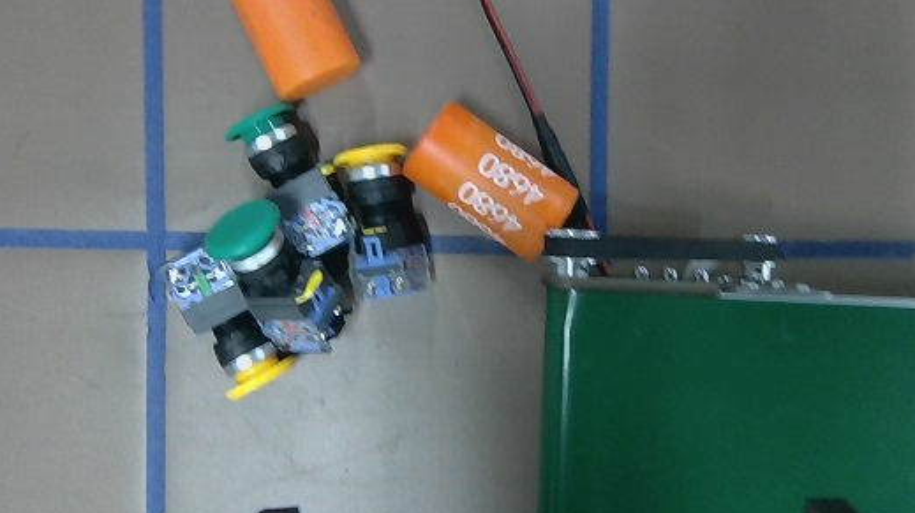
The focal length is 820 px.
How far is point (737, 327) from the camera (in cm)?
38.2
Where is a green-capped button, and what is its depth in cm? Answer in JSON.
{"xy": [244, 230], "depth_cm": 38.0}
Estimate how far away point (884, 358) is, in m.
0.386
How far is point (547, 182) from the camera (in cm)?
40.5
